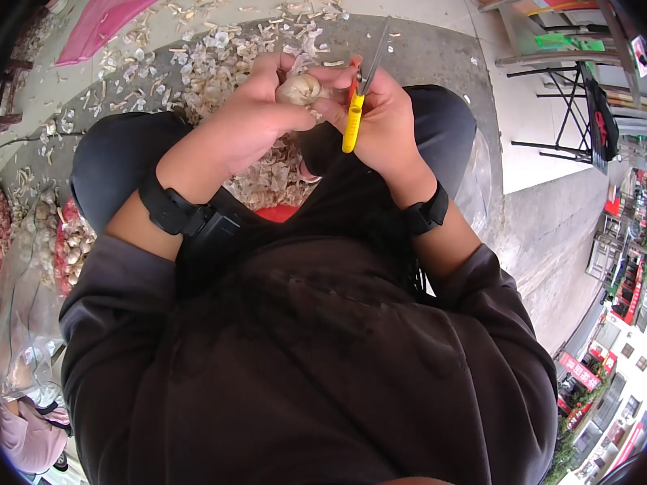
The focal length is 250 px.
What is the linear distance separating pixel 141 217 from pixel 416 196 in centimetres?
27.2

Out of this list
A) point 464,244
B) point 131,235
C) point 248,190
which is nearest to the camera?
point 131,235

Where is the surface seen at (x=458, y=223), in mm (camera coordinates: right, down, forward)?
(161, -22, 267)

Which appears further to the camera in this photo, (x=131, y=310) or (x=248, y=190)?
(x=248, y=190)

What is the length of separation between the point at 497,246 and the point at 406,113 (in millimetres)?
1238

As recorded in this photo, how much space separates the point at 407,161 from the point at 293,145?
492 mm

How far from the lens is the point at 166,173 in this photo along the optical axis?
175mm

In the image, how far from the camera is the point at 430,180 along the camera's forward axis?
0.250 meters

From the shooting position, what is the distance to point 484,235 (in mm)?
1012

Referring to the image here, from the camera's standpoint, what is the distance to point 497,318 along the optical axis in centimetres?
19.9

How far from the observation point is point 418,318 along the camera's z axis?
185 millimetres

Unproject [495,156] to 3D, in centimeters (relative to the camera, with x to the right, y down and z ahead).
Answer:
(80.2, -39.8, 90.3)

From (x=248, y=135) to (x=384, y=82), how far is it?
0.130 m

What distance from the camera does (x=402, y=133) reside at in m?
0.212

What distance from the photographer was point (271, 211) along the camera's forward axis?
27.17 inches

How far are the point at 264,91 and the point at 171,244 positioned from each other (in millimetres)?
166

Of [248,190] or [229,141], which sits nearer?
[229,141]

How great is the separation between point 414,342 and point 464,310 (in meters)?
0.141

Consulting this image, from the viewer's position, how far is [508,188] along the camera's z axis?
97.7 cm

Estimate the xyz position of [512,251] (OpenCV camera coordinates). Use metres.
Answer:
(1.125, 0.052, 1.167)

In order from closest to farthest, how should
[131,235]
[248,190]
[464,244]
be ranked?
[131,235]
[464,244]
[248,190]

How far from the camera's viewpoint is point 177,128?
25.7 cm

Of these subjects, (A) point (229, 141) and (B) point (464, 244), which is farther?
(B) point (464, 244)
